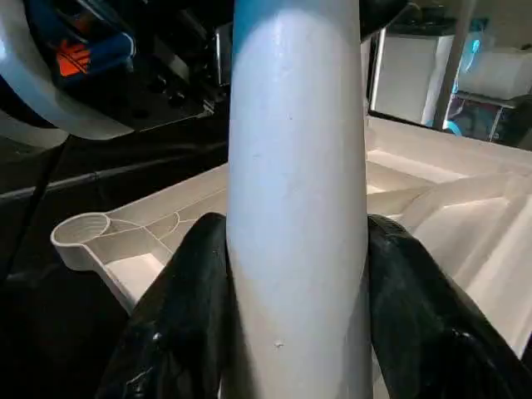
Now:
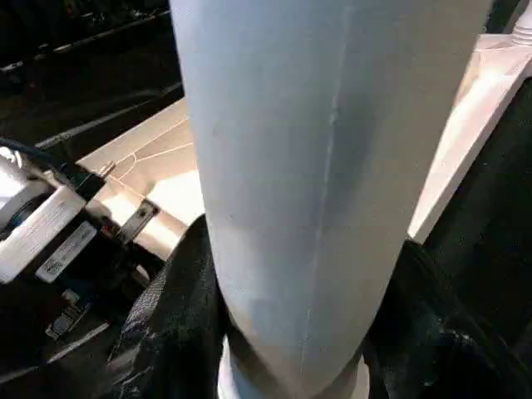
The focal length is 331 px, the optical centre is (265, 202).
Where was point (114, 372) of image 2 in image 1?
on the gripper
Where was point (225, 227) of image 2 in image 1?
moved
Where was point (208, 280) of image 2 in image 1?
on the gripper
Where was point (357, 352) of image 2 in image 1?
on the gripper
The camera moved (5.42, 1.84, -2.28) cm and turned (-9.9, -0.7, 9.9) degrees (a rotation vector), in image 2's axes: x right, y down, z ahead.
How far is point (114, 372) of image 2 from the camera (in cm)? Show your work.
Same point in image 1: it moves with the camera, so can't triangulate
Depth by eye ≈ 5.4 cm
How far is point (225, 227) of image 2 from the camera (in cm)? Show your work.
Same point in image 1: it moved, so can't triangulate
Depth by eye ≈ 6.0 cm
